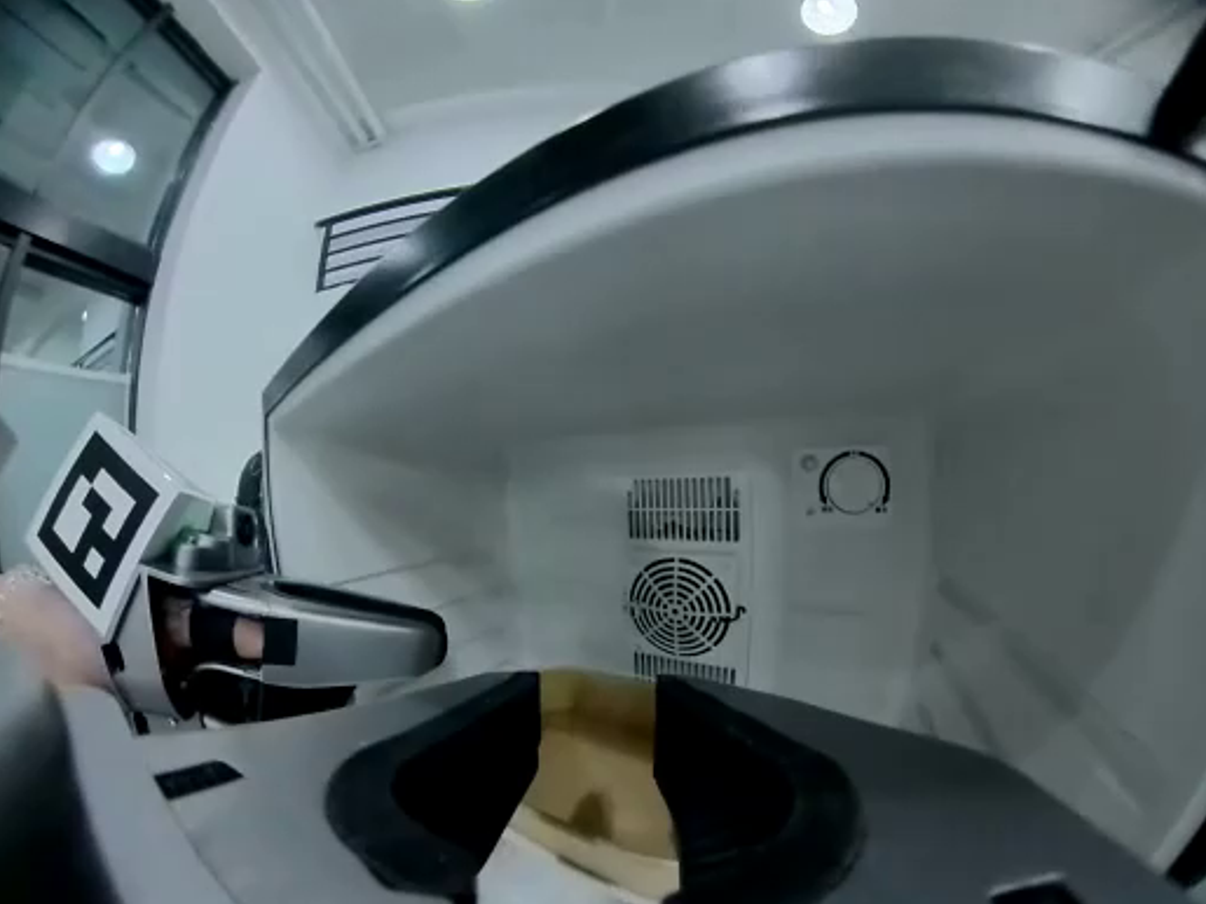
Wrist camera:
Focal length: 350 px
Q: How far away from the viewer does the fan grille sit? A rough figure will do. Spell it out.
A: Ten inches
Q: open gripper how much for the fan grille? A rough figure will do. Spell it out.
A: Three inches
